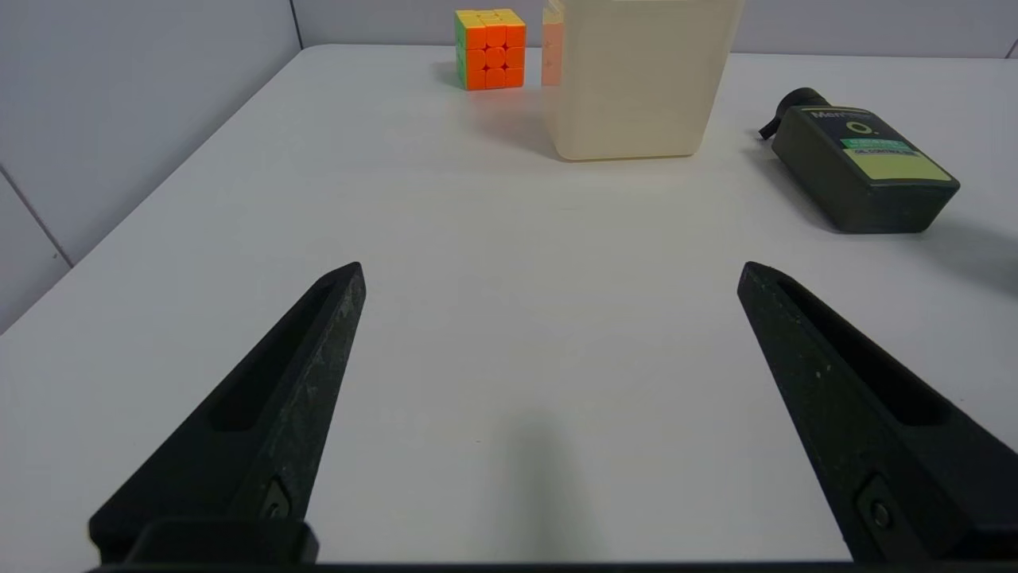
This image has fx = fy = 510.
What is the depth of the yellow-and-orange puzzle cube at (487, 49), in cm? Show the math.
True span ≈ 6.2 cm
Edge pixels: (456, 50), (525, 48)
Span in the image = √((525 − 456)² + (50 − 48)²) = 69 px
Distance from the camera = focal length × true span / span in the image = 510 × 6.2 / 69 = 45.8 cm
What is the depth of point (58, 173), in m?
0.283
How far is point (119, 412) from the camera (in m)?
0.217
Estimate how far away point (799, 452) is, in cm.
20.3
